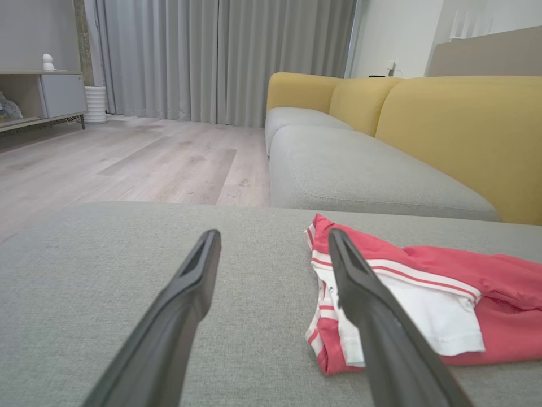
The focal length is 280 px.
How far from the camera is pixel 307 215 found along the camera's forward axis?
449 millimetres

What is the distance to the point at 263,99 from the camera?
3.46 metres

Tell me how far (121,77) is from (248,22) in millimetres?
1643

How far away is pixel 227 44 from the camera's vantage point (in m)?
3.23

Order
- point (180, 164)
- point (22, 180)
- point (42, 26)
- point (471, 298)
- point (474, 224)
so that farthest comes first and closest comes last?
1. point (42, 26)
2. point (180, 164)
3. point (22, 180)
4. point (474, 224)
5. point (471, 298)

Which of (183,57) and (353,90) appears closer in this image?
(353,90)

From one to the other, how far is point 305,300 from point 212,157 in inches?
75.37

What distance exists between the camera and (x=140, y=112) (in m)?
3.49

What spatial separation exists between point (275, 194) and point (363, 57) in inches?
97.23

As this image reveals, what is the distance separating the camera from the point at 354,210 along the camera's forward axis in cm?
64.9

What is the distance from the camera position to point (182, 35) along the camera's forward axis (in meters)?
3.18

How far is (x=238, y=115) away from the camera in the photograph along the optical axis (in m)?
3.52

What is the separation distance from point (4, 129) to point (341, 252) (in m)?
2.38

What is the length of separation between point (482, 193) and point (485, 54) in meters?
0.87

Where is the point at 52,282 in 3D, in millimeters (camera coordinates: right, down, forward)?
(-211, 76, 257)

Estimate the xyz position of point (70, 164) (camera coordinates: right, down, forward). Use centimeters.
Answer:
(-121.1, -23.4, 164.7)

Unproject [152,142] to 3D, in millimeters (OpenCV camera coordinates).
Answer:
(-986, -506, 2314)

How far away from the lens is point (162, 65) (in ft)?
10.80

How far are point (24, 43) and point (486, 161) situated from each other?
3131 mm

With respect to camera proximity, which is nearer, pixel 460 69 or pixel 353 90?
pixel 460 69

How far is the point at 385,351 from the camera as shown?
62 mm

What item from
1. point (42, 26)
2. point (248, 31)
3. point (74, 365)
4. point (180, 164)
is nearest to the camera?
point (74, 365)

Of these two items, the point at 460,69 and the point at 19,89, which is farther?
the point at 19,89
